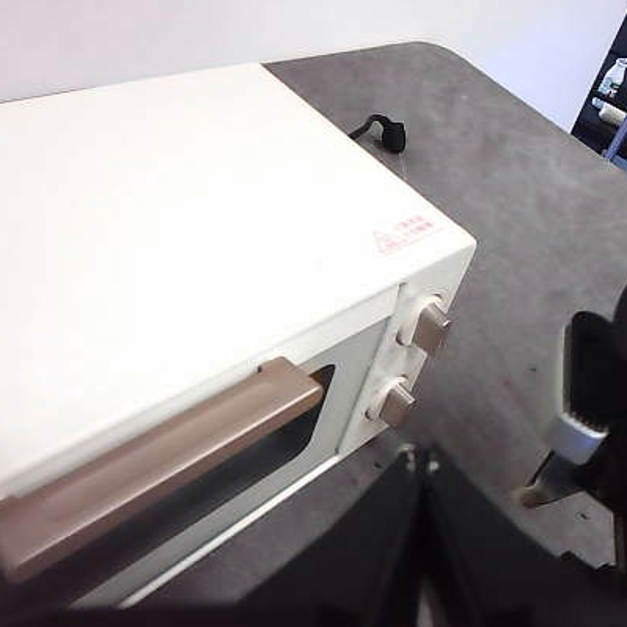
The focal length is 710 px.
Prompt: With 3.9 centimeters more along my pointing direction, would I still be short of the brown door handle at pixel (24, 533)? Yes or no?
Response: yes

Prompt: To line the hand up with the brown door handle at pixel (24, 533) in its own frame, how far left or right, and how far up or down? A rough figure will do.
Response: Move the gripper 0.13 meters to the left and 0.08 meters down.

